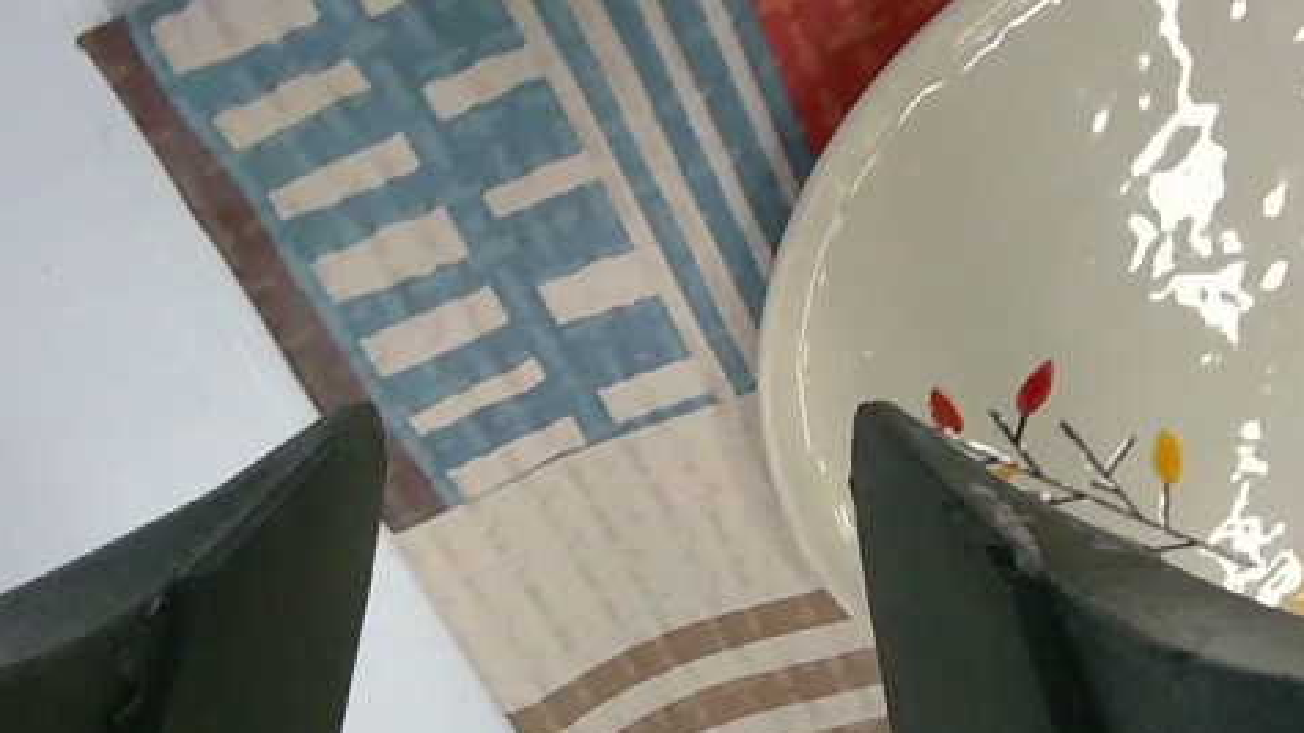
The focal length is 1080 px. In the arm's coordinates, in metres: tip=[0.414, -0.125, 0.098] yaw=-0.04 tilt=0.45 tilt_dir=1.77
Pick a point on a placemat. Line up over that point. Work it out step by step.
Placemat: pixel (492, 127)
Spot straight below the gripper: (676, 222)
Gap right in the picture ≈ -0.037 m
Gap up in the picture ≈ 0.022 m
Picture right, in the arm's axes = (cos(yaw), sin(yaw)) = (cos(-0.04), sin(-0.04)) = (0.999, -0.040)
Picture up, in the arm's axes = (-sin(yaw), cos(yaw)) = (0.040, 0.999)
Move = gap right × picture right + gap up × picture up = -0.037 × (0.999, -0.040) + 0.022 × (0.040, 0.999) = (-0.036, 0.023) m
Target = tip + move = (0.414, -0.125) + (-0.036, 0.023) = (0.378, -0.102) m
Distance to move = √((-0.036)² + 0.023²) = 0.043 m
Lined up already (within 0.02 m)? 0.043 ≥ 0.02, so no
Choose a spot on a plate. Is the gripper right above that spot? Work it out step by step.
Plate: pixel (1146, 229)
Spot straight below the gripper: (676, 222)
Gap right in the picture ≈ 0.096 m
Gap up in the picture ≈ 0.003 m
Picture right, in the arm's axes = (cos(yaw), sin(yaw)) = (cos(-0.04), sin(-0.04)) = (0.999, -0.040)
Picture up, in the arm's axes = (-sin(yaw), cos(yaw)) = (0.040, 0.999)
Move = gap right × picture right + gap up × picture up = 0.096 × (0.999, -0.040) + 0.003 × (0.040, 0.999) = (0.096, -0.001) m
Target = tip + move = (0.414, -0.125) + (0.096, -0.001) = (0.510, -0.126) m
Distance to move = √(0.096² + (-0.001)²) = 0.096 m
Lined up (within 0.02 m)? 0.096 ≥ 0.02, so no
